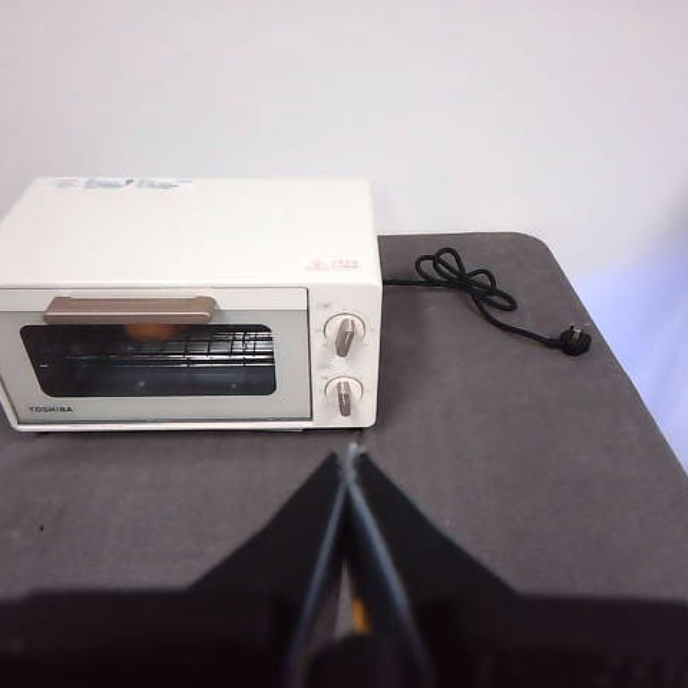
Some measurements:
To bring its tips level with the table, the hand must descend 16 inches.
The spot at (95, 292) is 7 inches above the table.
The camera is 20 inches above the table.
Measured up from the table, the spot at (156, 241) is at 8 inches.
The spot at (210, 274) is 8 inches above the table.
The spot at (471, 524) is 0 inches above the table.
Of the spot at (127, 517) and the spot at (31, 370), the spot at (31, 370) is higher.
